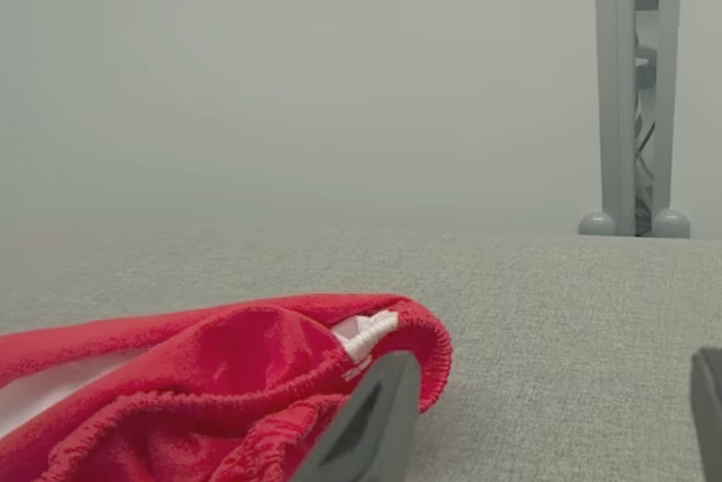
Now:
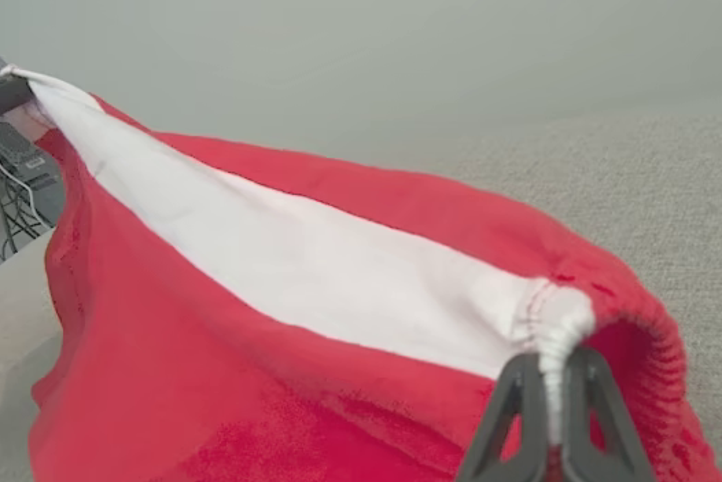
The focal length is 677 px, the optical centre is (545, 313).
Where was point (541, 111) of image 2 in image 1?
[373, 220]
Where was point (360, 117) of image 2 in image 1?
[187, 192]
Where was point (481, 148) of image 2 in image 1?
[350, 238]
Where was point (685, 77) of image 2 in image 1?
[503, 215]
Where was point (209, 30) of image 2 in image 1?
[41, 78]
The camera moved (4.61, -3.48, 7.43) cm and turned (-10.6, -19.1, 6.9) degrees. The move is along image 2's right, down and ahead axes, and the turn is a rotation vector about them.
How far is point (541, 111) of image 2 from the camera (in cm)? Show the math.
Match in image 1: (373, 220)
Lens distortion: small
Without the rotation = (373, 220) rotated by (10.6, 19.1, -6.9) degrees = (583, 100)
Disparity in x = 583 − 541 = 42 px
Pixels from centre = 583 − 545 = 38 px
Depth = (focal length × move right − pixels from centre × move ahead) ÷ disparity = (677 × 4.61 − 38 × 7.43) ÷ 42 = (3120.97 − 282.34) ÷ 42 = 2838.63 ÷ 42 = 67.6 cm
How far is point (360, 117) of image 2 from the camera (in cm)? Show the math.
Match in image 1: (187, 192)
Lens distortion: small
Without the rotation = (187, 192) rotated by (10.6, 19.1, -6.9) degrees = (414, 107)
Disparity in x = 414 − 360 = 54 px
Pixels from centre = 414 − 545 = -131 px
Depth = (focal length × move right − pixels from centre × move ahead) ÷ disparity = (677 × 4.61 − (-131) × 7.43) ÷ 54 = (3120.97 − (-973.33)) ÷ 54 = 4094.3 ÷ 54 = 75.8 cm
